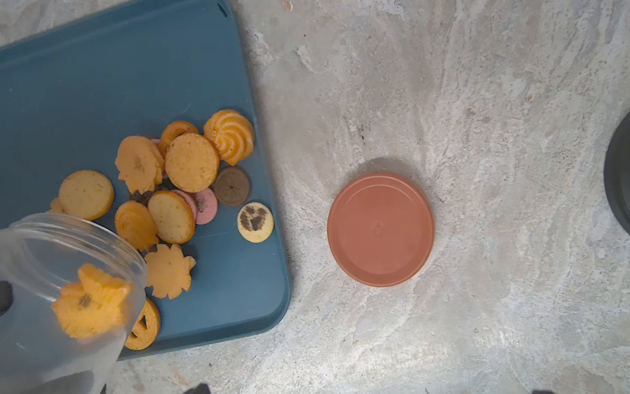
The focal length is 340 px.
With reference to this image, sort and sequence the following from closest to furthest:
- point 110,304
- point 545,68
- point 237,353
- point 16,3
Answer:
point 110,304 → point 545,68 → point 237,353 → point 16,3

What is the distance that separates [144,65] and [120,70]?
24 millimetres

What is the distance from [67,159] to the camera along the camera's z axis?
0.350m

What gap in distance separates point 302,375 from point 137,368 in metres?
0.157

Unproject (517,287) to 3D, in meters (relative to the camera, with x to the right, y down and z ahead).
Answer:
(0.157, 0.066, 0.243)

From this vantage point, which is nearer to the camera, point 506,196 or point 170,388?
point 506,196

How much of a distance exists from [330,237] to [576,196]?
0.187 meters

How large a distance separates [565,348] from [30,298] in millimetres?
337

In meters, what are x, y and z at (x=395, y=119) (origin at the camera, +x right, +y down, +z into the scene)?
(0.065, -0.056, 0.268)

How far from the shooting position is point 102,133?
339mm

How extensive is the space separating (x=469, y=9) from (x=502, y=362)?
0.837 feet

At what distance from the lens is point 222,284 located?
12.20 inches

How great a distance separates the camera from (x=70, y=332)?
19.6 cm

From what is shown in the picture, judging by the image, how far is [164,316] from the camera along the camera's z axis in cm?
32.7

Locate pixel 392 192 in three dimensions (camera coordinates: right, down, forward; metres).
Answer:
(0.060, -0.003, 0.256)

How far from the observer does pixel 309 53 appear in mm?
287

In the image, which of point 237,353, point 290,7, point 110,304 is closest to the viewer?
point 110,304

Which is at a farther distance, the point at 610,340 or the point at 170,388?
the point at 170,388

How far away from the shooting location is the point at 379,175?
10.15 inches

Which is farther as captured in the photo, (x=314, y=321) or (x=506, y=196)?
(x=314, y=321)

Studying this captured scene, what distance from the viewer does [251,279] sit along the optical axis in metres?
0.302

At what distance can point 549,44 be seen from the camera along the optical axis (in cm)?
23.3

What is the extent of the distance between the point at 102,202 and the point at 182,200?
0.077 m
